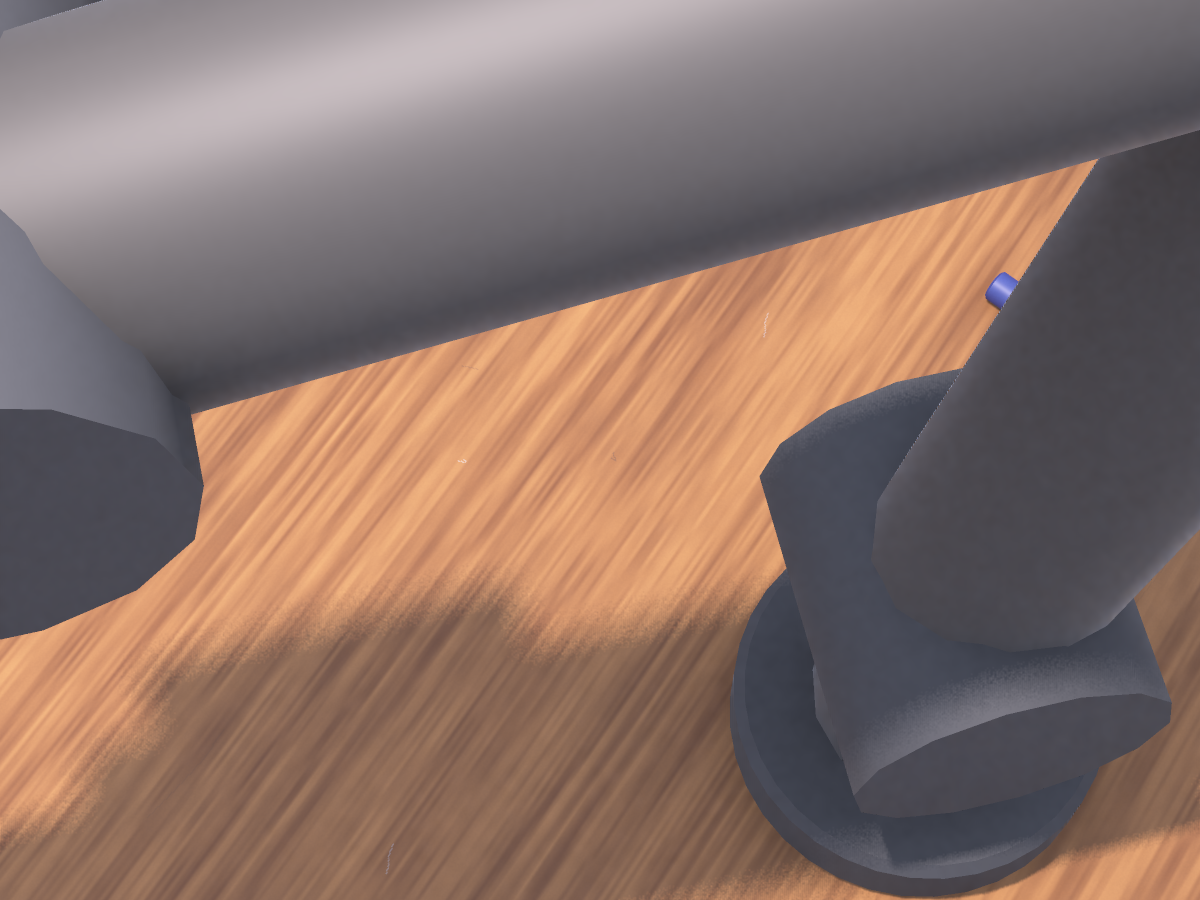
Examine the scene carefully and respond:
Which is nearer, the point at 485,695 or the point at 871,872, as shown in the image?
the point at 871,872

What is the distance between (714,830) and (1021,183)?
0.326 metres

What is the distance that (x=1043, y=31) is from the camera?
15.84 inches

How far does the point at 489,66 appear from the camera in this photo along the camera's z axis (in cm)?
40.4

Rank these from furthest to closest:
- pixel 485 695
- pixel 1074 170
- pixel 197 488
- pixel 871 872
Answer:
pixel 1074 170, pixel 485 695, pixel 871 872, pixel 197 488

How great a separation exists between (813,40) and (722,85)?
1.8 centimetres

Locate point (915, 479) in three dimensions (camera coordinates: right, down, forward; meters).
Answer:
(0.097, 0.009, 0.688)

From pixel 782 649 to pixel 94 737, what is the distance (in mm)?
273

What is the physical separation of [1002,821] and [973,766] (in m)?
0.104

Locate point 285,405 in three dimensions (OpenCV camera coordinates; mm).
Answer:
(-133, -19, 946)

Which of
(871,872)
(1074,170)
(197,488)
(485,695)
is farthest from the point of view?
(1074,170)

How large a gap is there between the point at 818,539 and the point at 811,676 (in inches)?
4.95

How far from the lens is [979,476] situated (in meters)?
0.644

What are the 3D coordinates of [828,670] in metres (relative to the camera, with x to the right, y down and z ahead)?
(0.076, 0.073, 0.746)

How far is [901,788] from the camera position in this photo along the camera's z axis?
0.743 meters

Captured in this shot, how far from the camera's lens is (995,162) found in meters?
0.423

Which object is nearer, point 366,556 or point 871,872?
point 871,872

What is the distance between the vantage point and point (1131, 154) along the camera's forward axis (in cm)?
53.8

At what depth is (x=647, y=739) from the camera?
2.901 feet

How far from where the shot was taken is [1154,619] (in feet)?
2.972

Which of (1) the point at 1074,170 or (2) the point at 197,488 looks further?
(1) the point at 1074,170

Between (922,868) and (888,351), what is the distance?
0.235 meters

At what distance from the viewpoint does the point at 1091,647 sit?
2.323 feet
